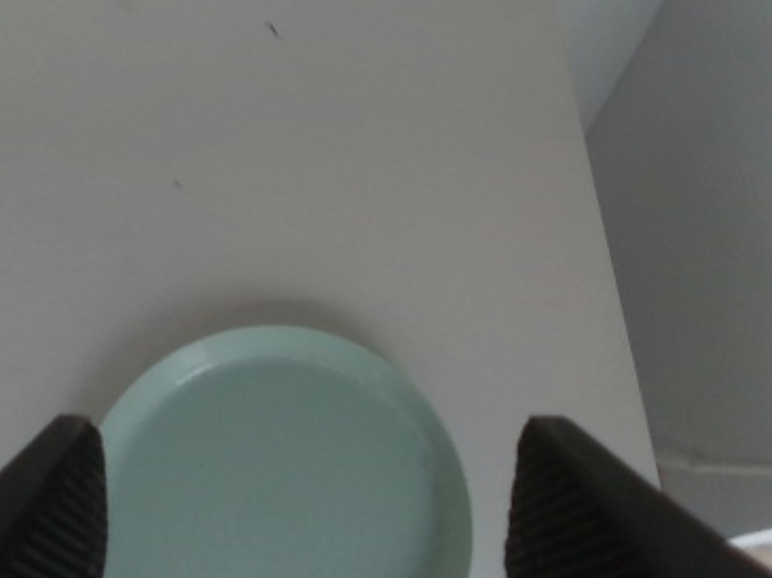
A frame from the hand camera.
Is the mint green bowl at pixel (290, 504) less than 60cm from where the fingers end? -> yes
